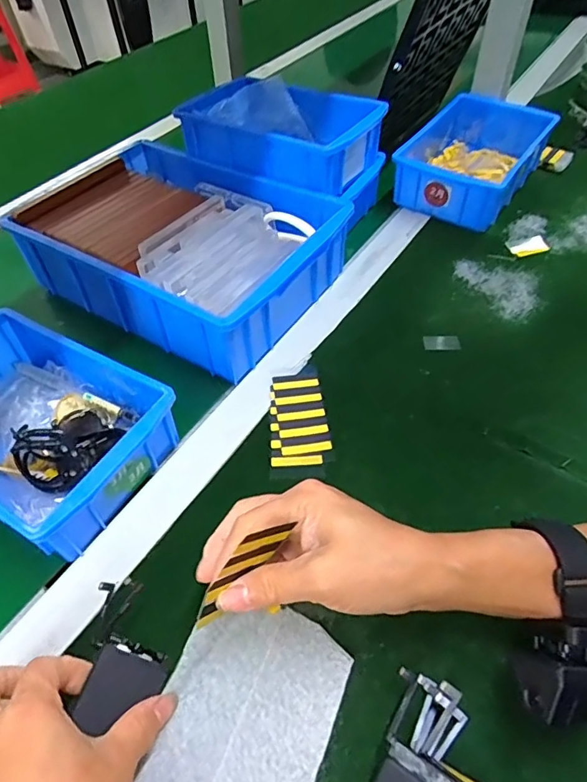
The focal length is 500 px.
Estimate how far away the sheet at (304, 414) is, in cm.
42.4
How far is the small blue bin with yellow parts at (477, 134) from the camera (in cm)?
63.8
